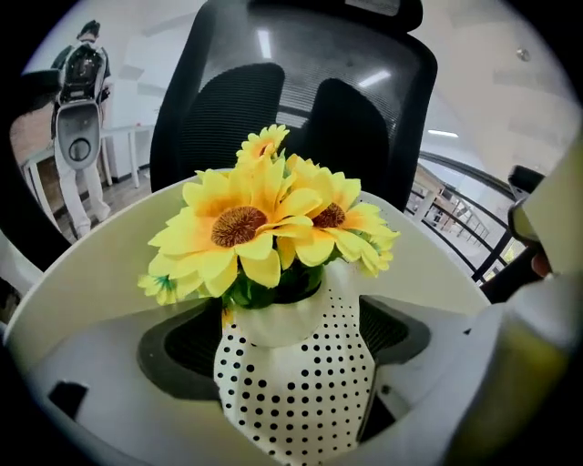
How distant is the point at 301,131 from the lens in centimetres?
19.0

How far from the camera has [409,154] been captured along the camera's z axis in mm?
194

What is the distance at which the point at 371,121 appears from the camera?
7.03 inches

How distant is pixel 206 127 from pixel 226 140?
0.040 meters

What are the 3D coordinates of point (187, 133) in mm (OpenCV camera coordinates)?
(-169, -156, 160)

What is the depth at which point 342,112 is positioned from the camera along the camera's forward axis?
174 millimetres

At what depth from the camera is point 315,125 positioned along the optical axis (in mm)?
185

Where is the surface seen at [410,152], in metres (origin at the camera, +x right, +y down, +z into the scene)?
(0.216, -0.147, 0.192)

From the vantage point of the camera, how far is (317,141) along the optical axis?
0.197 m

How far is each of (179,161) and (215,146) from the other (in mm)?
68

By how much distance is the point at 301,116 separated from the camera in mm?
178

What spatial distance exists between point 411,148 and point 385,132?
60mm

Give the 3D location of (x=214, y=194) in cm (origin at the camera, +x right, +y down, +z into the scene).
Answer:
(-6.5, -3.0, 10.2)

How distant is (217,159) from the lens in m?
0.193

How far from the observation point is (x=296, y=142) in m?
0.197
